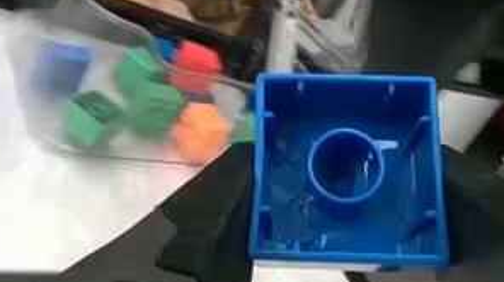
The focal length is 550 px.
the green block @ (92,114) width (real)	4 cm
farther of the green block @ (92,114) and the small blue block @ (349,208)	the green block
the small green cube @ (157,102) - width	3 cm
